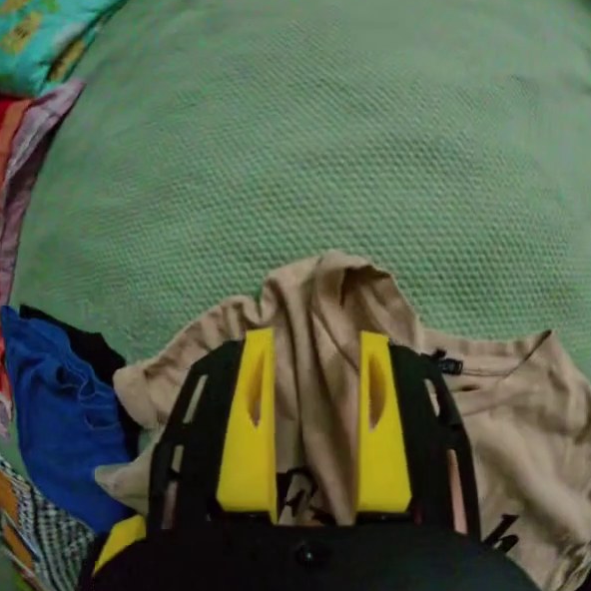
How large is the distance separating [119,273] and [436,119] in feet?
1.19

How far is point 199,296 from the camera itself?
26.1cm

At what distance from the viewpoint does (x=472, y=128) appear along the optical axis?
21.5cm

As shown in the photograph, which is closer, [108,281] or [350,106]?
[350,106]

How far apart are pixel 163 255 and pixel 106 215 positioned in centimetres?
10.8

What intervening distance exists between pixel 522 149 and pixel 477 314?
0.18m

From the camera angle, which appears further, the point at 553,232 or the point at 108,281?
the point at 108,281

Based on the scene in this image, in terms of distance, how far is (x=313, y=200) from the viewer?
0.788ft

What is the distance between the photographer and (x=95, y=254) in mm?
292

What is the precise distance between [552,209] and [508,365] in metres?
0.17

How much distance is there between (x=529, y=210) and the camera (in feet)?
0.68

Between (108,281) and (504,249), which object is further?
(108,281)

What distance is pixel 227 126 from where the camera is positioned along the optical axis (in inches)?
10.16

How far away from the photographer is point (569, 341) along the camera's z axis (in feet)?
0.63

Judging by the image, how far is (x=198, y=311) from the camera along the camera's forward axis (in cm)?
26.1

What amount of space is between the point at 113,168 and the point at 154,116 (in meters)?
0.08

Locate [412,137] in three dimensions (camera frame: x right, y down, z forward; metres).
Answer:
(0.103, -0.150, 0.225)

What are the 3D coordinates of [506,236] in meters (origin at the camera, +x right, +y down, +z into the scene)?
(0.190, -0.063, 0.210)

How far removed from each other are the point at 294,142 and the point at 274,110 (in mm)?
46

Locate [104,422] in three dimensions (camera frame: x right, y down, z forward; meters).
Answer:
(-0.198, 0.118, 0.227)

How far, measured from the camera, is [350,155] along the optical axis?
23.4cm
